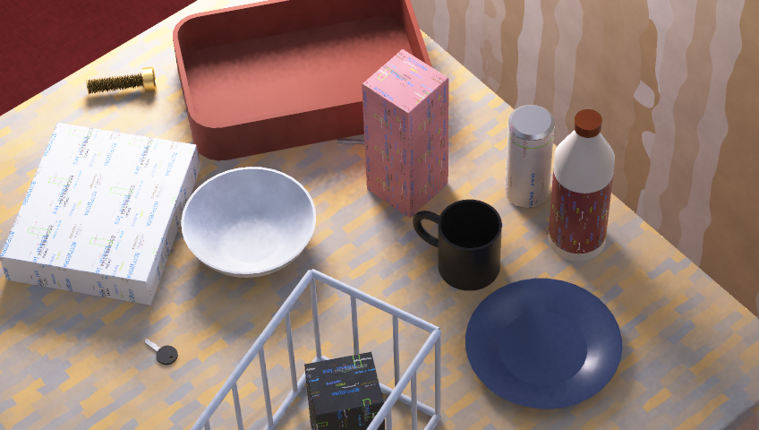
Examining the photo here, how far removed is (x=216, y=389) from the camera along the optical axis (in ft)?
6.885

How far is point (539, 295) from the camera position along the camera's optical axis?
2.152m

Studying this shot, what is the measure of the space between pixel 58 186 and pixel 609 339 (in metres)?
0.668

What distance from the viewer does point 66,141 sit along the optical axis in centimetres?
226.4

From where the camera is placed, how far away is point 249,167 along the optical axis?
7.328 ft

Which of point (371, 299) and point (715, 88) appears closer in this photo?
point (371, 299)

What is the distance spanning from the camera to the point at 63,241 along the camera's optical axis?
217.2cm

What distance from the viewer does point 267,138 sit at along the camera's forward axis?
228.5cm

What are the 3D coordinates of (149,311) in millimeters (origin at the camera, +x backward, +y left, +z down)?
(-2165, 264, 111)

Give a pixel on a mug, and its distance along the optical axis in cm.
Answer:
(465, 243), 220.9 cm

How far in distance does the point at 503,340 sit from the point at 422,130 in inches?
10.04

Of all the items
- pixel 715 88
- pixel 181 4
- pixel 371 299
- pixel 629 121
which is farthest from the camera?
pixel 181 4

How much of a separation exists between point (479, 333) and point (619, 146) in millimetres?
531

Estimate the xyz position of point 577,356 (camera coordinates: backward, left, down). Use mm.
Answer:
(-2109, -222, 158)

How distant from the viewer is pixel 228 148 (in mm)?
2283

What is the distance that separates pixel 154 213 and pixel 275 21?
0.347 metres

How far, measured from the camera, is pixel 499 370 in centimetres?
209.4

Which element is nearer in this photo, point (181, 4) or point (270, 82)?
point (270, 82)
